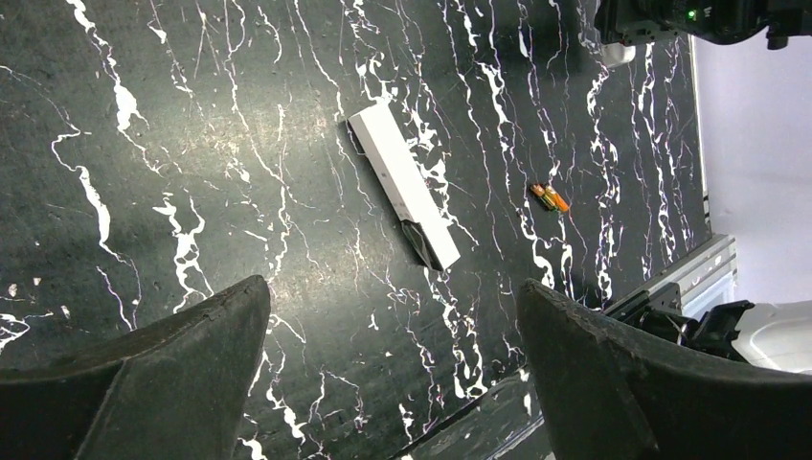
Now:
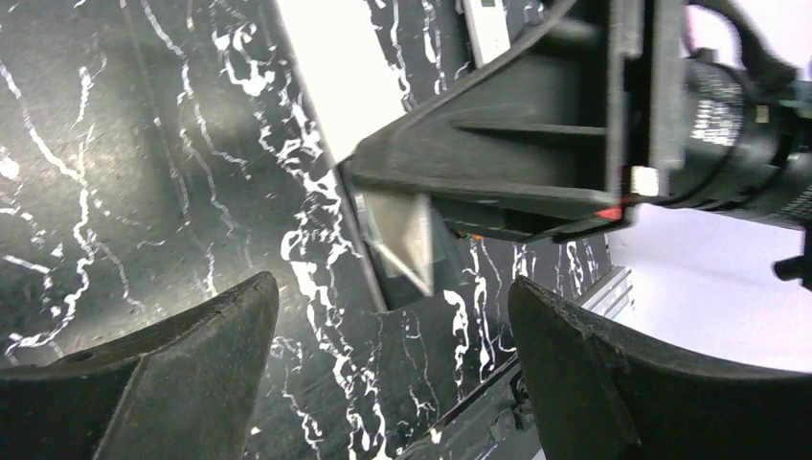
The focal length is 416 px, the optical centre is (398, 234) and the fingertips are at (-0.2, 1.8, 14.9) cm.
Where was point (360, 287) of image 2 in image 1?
[463, 252]
